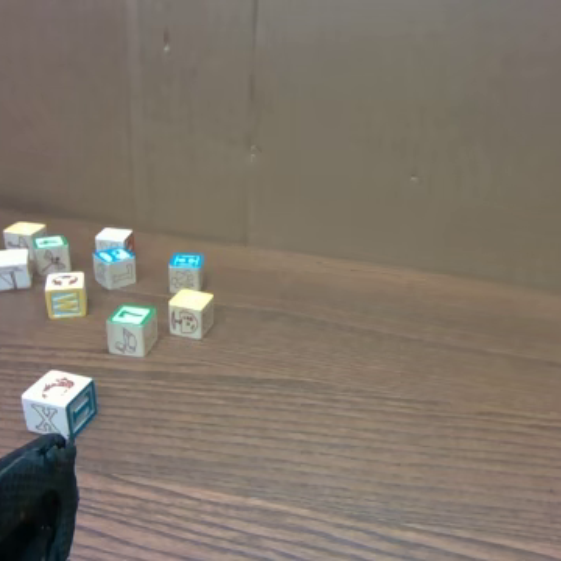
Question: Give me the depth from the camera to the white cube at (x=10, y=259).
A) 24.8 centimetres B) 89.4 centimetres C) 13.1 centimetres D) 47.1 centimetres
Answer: D

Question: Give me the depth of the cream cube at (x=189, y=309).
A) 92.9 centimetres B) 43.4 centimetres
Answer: B

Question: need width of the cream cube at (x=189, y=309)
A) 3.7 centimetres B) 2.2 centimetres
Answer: A

